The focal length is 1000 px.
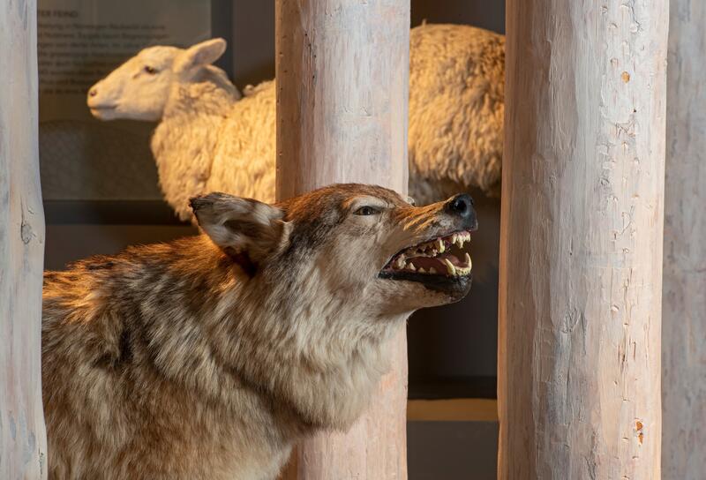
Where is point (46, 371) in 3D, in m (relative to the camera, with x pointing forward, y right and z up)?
(2.58, -0.79, -0.34)

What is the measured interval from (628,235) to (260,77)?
8.44 ft

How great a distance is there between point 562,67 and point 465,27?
1.85m

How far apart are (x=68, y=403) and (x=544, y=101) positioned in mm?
1638

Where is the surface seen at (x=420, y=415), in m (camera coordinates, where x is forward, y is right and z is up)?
(4.70, 0.32, -0.82)

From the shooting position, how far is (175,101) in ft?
16.2

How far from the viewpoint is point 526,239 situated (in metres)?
3.12

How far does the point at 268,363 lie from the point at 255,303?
16 cm

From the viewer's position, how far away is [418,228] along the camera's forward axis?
8.41 feet

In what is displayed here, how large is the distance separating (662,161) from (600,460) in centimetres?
94

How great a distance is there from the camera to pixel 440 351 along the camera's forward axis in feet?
17.3

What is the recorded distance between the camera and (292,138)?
10.9 feet

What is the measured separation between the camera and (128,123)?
16.8 feet

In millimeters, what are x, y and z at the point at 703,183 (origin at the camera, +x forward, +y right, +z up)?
(3725, 1309, 209)

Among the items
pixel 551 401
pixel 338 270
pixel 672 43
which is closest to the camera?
pixel 338 270

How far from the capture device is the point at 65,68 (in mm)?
5055

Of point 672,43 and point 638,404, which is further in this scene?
point 672,43

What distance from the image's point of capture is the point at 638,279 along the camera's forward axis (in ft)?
9.90

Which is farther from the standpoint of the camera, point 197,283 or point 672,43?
point 672,43

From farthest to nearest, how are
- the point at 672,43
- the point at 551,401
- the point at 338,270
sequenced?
the point at 672,43 > the point at 551,401 > the point at 338,270

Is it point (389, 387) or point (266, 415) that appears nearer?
point (266, 415)

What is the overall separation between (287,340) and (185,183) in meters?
2.39

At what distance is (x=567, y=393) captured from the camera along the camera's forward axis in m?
3.05
